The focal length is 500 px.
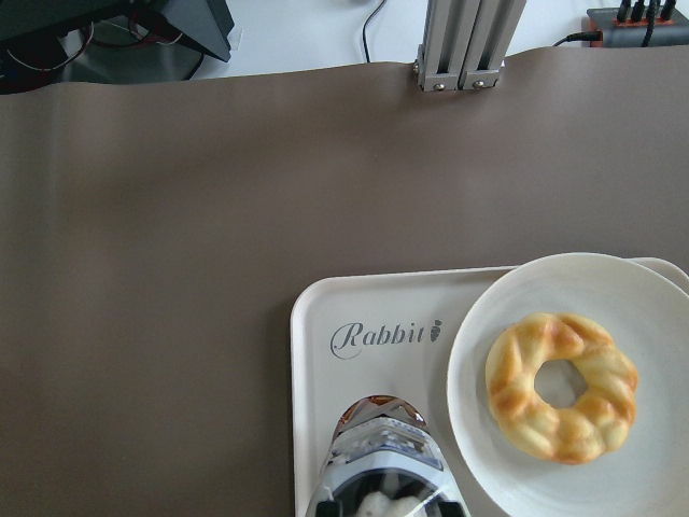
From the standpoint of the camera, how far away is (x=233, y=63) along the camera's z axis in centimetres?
57.0

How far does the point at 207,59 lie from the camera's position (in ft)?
1.881

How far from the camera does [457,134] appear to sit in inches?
16.66

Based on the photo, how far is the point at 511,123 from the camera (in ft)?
1.383

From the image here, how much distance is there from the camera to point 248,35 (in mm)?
578

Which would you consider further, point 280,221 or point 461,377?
point 280,221

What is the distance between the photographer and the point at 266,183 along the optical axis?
0.426m

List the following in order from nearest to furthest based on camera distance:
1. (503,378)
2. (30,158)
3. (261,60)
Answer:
(503,378), (30,158), (261,60)

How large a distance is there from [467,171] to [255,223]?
7.19 inches

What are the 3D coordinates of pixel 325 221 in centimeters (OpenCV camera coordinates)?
(-1.7, -3.0, 41.5)

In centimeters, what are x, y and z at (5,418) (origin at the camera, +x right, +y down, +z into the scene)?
(-27.3, 13.0, 39.7)

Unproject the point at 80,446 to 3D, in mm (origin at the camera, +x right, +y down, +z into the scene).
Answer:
(-208, 148, 388)

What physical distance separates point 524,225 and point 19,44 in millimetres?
507

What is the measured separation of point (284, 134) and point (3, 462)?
1.143ft

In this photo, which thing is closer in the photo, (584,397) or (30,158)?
(584,397)

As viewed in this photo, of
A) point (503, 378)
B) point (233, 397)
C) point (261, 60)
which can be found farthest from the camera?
point (261, 60)

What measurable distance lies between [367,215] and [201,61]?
0.310 meters

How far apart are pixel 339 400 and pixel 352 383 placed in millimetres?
16

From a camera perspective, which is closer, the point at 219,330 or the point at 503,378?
the point at 503,378

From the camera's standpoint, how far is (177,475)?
37.9cm

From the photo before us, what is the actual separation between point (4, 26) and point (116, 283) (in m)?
0.276

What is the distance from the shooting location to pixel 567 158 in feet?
1.349

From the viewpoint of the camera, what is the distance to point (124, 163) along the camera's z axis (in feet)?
1.442
